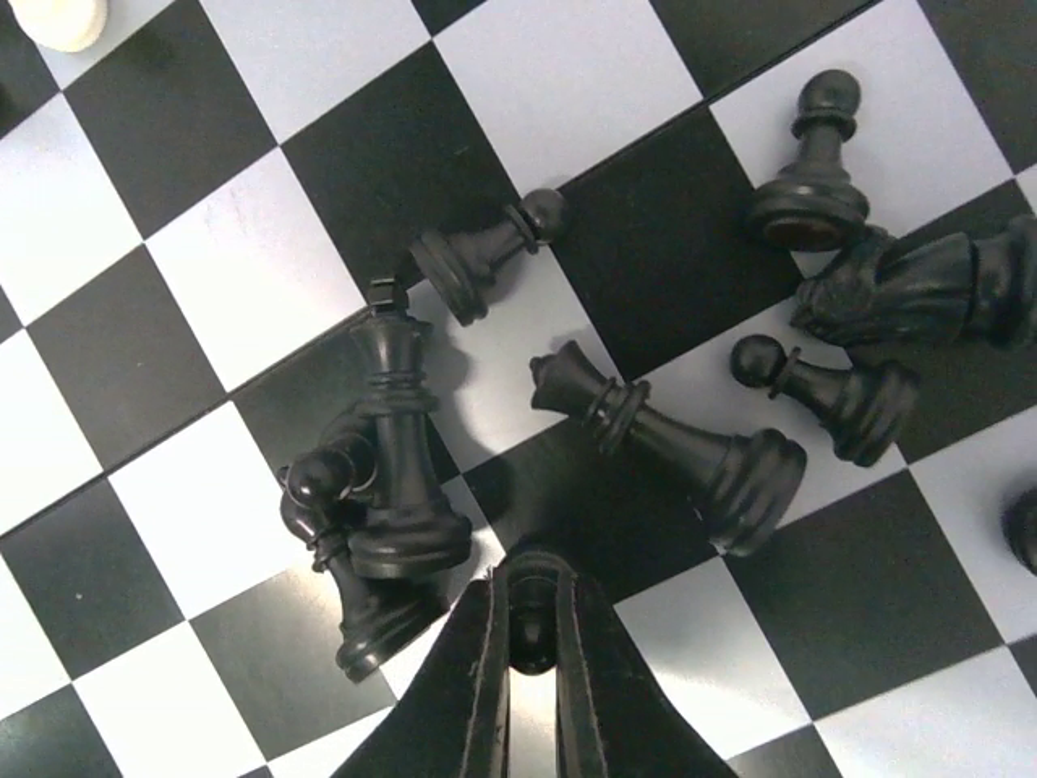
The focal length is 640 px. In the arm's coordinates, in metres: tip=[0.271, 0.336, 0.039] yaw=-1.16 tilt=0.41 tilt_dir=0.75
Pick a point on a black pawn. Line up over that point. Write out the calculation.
Black pawn: at (807, 209)
Where the gripper would land: (530, 611)
Gap right in the image ≈ 0.037 m
Gap up in the image ≈ 0.058 m
Image right, in the arm's axes = (cos(yaw), sin(yaw)) = (cos(-1.16), sin(-1.16)) = (0.399, -0.917)
Image up, in the arm's axes = (-sin(yaw), cos(yaw)) = (0.917, 0.399)
Move = gap right × image right + gap up × image up = 0.037 × (0.399, -0.917) + 0.058 × (0.917, 0.399) = (0.068, -0.011) m
Goal = tip + move = (0.271, 0.336) + (0.068, -0.011) = (0.339, 0.325) m
Length of the move = √(0.068² + (-0.011)²) = 0.069 m
Already lined up (within 0.02 m)? 0.069 ≥ 0.02, so no
